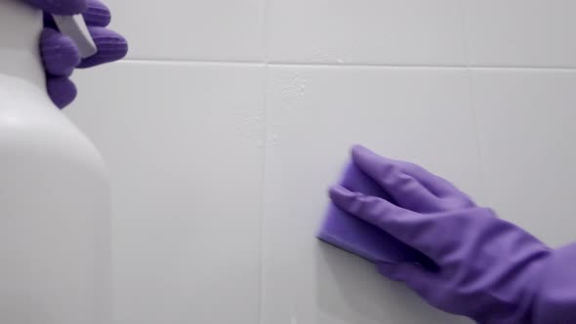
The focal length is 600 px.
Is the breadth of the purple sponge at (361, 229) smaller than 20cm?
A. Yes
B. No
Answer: A.
